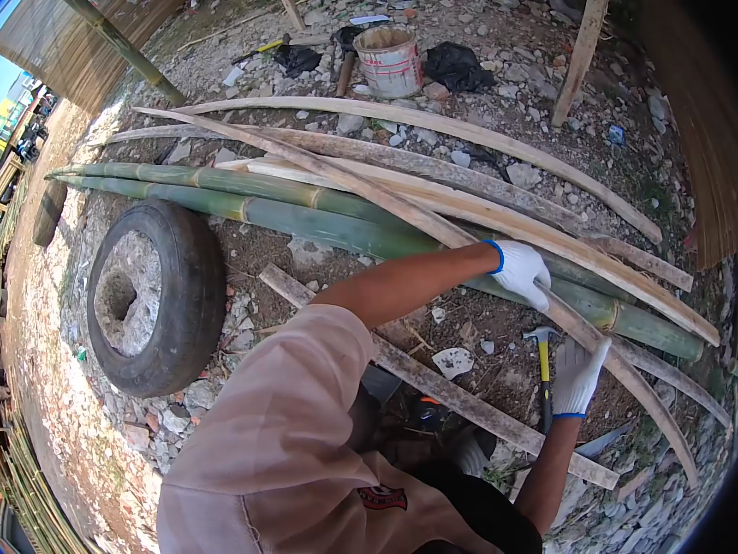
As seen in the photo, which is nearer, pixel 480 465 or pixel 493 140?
pixel 480 465

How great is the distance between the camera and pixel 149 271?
58.2 cm

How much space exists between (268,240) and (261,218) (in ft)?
0.342

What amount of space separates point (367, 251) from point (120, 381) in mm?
762

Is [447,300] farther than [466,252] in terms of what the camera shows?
Yes

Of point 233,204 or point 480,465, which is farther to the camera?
point 233,204

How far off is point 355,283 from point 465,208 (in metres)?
0.333

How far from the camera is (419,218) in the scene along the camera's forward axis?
1.612ft

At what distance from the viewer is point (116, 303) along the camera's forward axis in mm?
612

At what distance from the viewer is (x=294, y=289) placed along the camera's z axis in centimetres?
64.1

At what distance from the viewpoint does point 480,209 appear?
0.524 meters

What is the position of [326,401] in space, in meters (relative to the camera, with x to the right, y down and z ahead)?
(-0.027, 0.084, 0.177)

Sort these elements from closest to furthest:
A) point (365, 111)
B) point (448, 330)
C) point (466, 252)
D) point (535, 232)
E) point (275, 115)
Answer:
point (466, 252), point (535, 232), point (448, 330), point (365, 111), point (275, 115)

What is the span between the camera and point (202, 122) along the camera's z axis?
70.2 centimetres

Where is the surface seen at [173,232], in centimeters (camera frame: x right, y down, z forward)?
(-46.9, -10.7, 56.1)

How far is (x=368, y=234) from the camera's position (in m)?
0.573

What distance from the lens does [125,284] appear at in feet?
2.213

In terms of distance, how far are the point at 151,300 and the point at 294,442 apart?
675mm

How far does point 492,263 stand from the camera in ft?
1.244

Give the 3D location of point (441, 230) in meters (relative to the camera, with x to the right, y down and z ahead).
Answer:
(0.125, -0.080, 0.476)

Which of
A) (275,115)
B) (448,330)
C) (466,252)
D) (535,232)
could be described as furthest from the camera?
(275,115)

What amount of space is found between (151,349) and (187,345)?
0.348 ft

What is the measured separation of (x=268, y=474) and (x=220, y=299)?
0.642m
